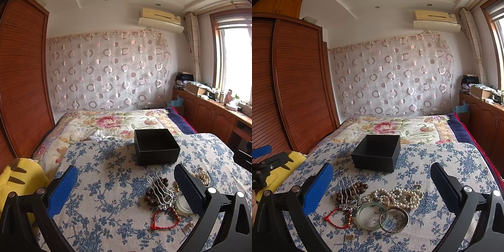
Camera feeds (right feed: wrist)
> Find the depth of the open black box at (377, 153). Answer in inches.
16.8 in
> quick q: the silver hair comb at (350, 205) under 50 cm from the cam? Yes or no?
yes
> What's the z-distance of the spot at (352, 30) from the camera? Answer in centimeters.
178.9 cm
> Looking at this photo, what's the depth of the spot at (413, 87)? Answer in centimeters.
202.0 cm
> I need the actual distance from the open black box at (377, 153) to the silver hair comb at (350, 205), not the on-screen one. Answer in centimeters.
22.4 cm
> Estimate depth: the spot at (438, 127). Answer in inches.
45.4 in
